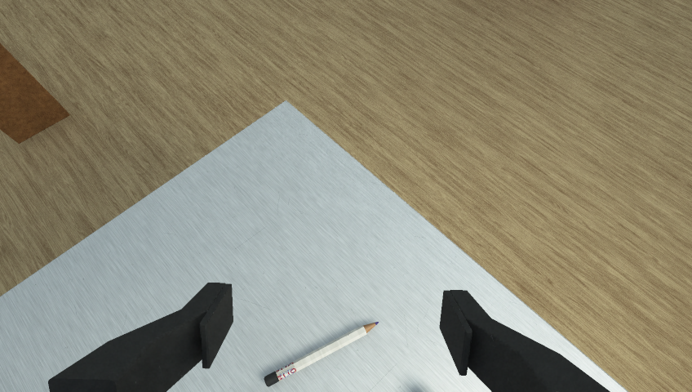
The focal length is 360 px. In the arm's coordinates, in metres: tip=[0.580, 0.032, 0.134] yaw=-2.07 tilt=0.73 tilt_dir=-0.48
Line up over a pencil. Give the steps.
Pencil: at (317, 354)
Where the gripper would land if lowered vertically: (337, 353)
Offset right in the picture ≈ -0.017 m
Offset up in the picture ≈ -0.002 m
Picture right, in the arm's axes = (cos(yaw), sin(yaw)) = (cos(-2.07), sin(-2.07)) = (-0.479, -0.878)
Picture up, in the arm's axes = (-sin(yaw), cos(yaw)) = (0.878, -0.479)
Move = offset right × picture right + offset up × picture up = -0.017 × (-0.479, -0.878) + (-0.002) × (0.878, -0.479) = (0.006, 0.016) m
Target = tip + move = (0.580, 0.032) + (0.006, 0.016) = (0.586, 0.048) m
Length of the move = √(0.006² + 0.016²) = 0.017 m
Lined up before moving (within 0.02 m)? 0.017 < 0.02, so yes
